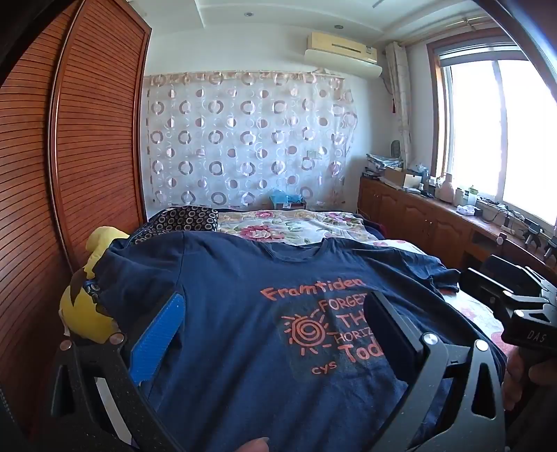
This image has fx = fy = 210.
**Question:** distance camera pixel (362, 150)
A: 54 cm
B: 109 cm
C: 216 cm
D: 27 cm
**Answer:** C

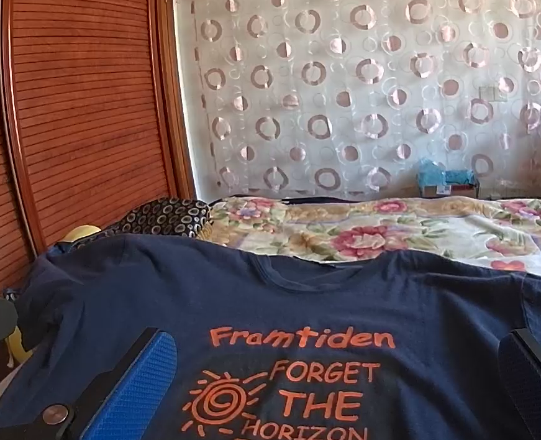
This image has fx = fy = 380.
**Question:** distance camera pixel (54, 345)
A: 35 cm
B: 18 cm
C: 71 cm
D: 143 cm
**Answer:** A

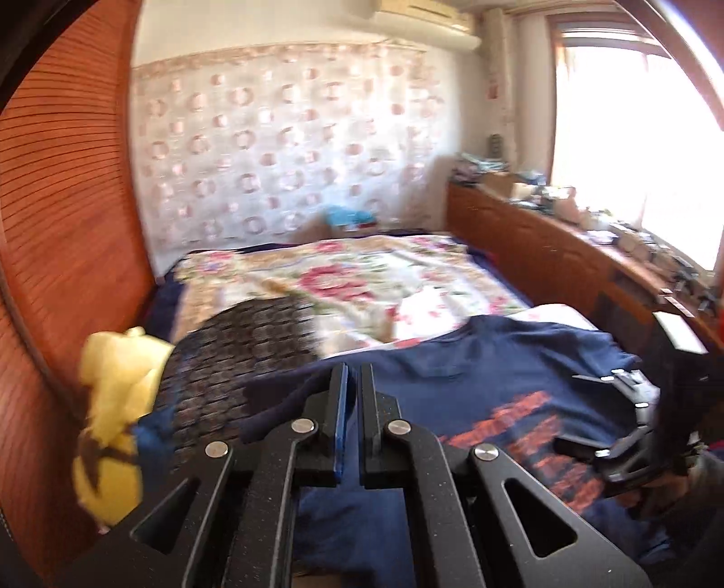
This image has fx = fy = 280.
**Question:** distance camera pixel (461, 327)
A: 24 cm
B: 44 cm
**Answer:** B

